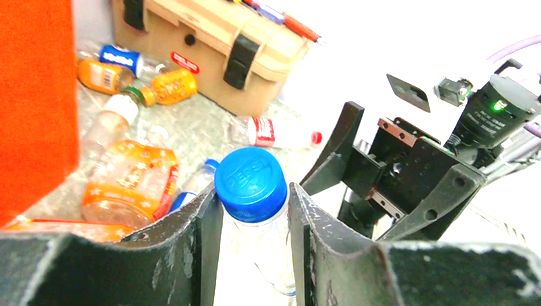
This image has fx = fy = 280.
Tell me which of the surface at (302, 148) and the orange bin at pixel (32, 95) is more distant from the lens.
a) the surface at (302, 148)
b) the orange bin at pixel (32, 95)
a
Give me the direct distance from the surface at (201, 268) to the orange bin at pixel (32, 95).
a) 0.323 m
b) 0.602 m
a
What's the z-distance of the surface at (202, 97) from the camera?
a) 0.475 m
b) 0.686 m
b
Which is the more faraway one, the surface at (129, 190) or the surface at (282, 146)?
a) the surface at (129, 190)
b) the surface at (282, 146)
b
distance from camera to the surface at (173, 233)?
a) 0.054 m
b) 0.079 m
b
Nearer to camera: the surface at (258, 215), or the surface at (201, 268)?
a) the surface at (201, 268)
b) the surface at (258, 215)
a
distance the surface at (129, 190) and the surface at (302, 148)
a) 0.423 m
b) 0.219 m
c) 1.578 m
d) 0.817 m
a
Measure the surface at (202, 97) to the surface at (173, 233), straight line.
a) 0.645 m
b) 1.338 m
a
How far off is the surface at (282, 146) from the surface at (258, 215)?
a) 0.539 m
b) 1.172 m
a
